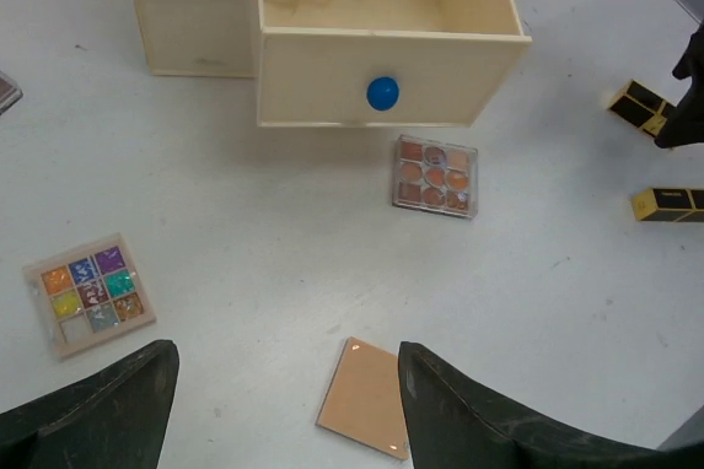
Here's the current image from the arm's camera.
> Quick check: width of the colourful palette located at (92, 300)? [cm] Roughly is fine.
roughly 7 centimetres
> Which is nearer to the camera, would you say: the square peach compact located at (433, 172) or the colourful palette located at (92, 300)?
The nearer one is the colourful palette.
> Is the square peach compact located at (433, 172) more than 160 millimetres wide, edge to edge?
nope
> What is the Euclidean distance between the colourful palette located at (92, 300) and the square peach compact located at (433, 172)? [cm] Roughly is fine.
It comes to 29 centimetres.
